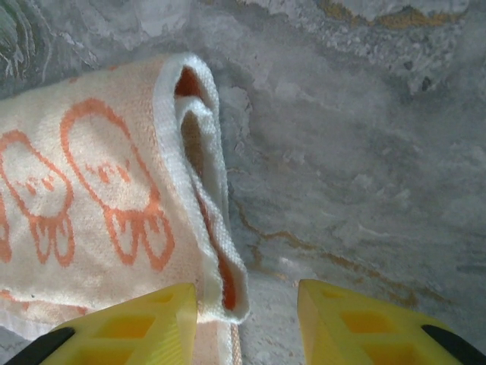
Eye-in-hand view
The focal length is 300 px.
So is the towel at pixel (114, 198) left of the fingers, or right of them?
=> left
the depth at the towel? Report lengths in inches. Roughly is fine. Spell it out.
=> five inches
